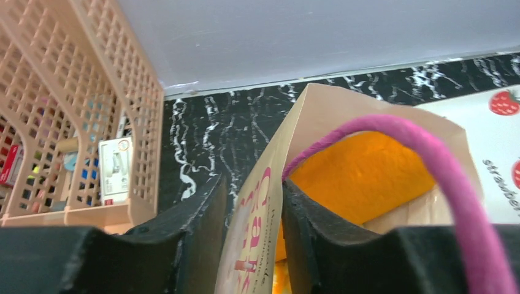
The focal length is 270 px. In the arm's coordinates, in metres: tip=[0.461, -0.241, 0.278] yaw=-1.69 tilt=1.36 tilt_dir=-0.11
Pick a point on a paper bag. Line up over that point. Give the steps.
Paper bag: pixel (257, 212)
Spot straight below the gripper: (262, 247)
Offset right in the image: about 0.003 m
Offset up in the image: about -0.017 m (measured in the arm's xy plane; from this camera angle, the point appears above the landing spot)
Image right, in the arm's axes = (cos(yaw), sin(yaw)) = (cos(-1.69), sin(-1.69)) = (-0.119, -0.993)
Image up, in the arm's axes = (-sin(yaw), cos(yaw)) = (0.993, -0.119)
Move = offset right * image right + offset up * image up = 0.003 * (-0.119, -0.993) + (-0.017) * (0.993, -0.119) = (-0.017, -0.001) m
Target = tip + move = (0.461, -0.241) + (-0.017, -0.001) = (0.444, -0.242) m
Length of the move = sqrt((-0.017)^2 + (-0.001)^2) = 0.017 m
Lined up already (within 0.02 m)? 0.017 < 0.02, so yes
